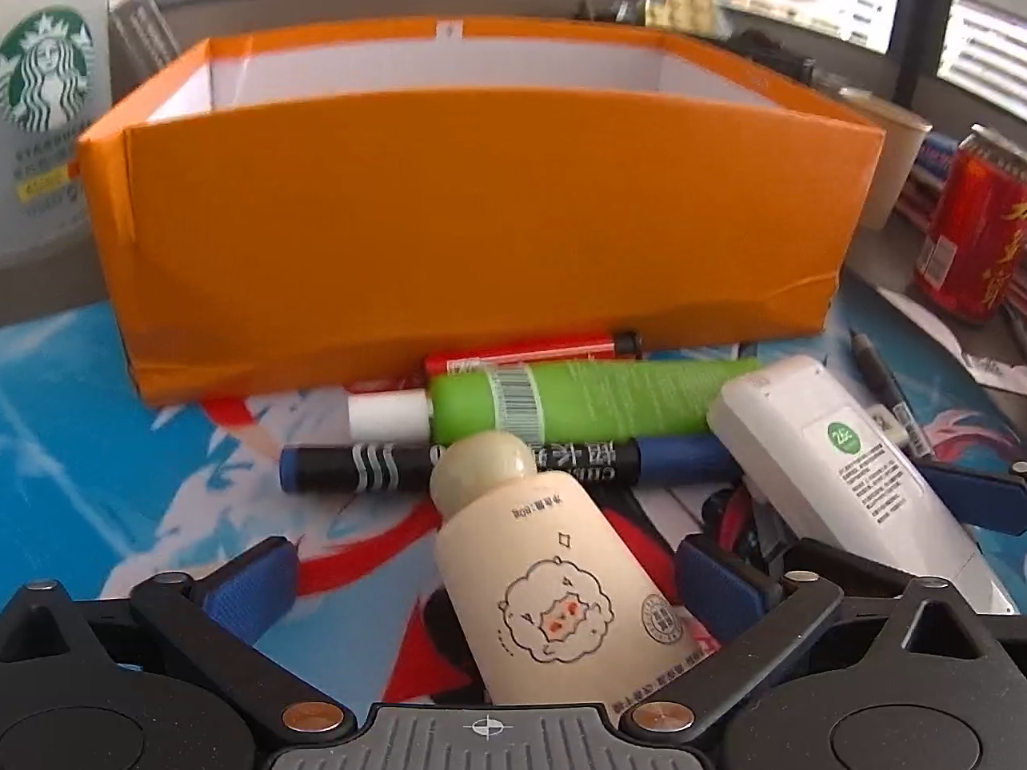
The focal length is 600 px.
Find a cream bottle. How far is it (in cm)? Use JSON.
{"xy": [561, 616], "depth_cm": 11.6}
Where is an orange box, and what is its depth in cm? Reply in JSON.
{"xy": [339, 201], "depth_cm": 16.0}
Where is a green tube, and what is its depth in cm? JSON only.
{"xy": [549, 399], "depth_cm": 18.3}
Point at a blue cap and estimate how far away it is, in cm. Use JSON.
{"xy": [695, 457], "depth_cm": 17.8}
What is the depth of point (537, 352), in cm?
20.3
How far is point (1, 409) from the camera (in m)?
0.19
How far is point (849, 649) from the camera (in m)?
0.08
